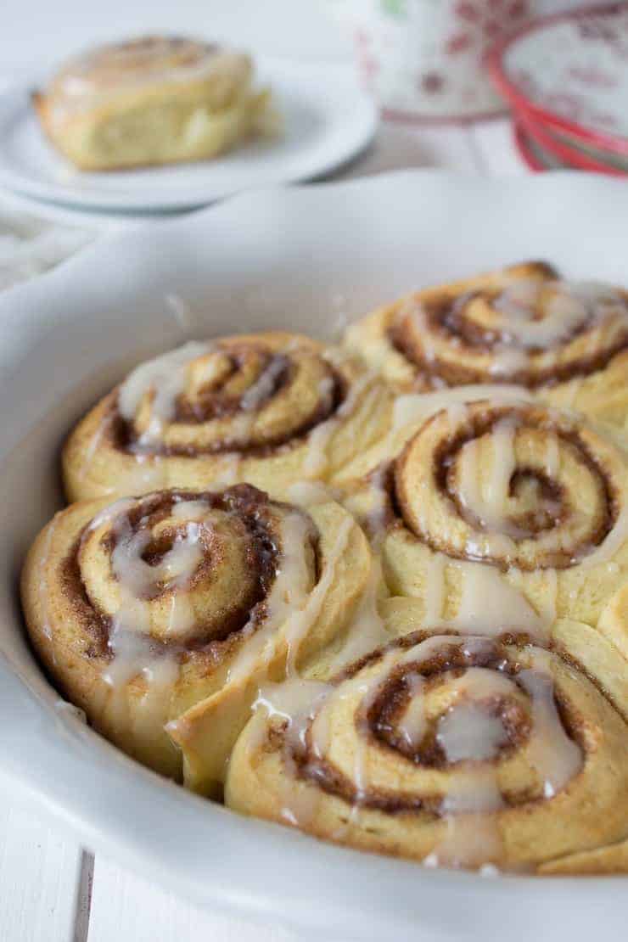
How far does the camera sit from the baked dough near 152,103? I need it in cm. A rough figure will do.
Approx. 64 centimeters
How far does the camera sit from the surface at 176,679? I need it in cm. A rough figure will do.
Approx. 40 centimeters
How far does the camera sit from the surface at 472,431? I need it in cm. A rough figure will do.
Approx. 45 centimeters
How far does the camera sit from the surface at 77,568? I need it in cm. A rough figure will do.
Approx. 42 centimeters
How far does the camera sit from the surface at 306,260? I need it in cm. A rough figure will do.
Approx. 52 centimeters
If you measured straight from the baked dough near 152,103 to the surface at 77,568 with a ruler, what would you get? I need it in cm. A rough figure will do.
Approx. 27 centimeters
